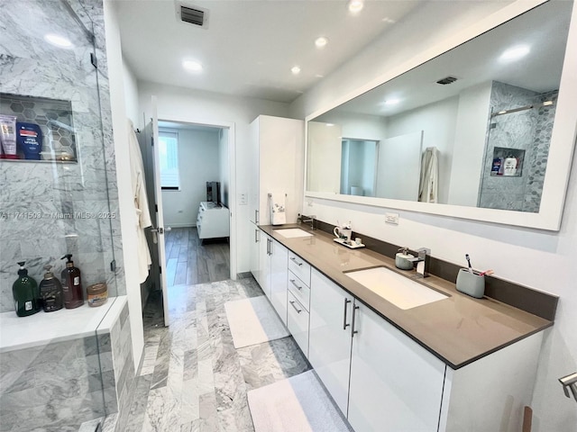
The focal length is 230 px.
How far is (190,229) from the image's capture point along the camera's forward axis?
6.63 metres

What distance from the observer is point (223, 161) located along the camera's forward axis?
5668mm

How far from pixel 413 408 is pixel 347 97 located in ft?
7.49

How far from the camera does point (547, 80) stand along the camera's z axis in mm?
988

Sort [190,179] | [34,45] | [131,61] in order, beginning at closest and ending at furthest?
[34,45] < [131,61] < [190,179]

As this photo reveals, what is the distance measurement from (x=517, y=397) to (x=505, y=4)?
71.6 inches

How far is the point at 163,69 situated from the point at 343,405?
133 inches

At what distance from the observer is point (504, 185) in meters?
1.14

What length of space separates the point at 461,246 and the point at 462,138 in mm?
613

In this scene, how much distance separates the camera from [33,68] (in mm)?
1413

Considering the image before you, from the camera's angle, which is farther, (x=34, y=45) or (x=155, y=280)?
(x=155, y=280)

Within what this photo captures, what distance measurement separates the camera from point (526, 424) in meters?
1.04

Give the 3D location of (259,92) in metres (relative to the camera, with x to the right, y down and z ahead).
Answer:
(-0.39, -1.67, 3.15)

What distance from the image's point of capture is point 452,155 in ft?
4.49

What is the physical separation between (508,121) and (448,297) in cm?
92

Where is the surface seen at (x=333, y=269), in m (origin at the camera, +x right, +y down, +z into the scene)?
(0.29, 0.35, 1.54)

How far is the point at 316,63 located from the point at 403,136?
126cm

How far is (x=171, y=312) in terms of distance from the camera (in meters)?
2.62

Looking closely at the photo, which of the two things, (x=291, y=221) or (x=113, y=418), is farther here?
(x=291, y=221)

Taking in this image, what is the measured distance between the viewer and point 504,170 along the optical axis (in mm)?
1146

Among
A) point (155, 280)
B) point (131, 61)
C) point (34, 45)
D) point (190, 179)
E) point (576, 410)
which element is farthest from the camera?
point (190, 179)

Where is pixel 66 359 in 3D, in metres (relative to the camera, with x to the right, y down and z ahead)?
(-1.29, 0.84, 1.36)
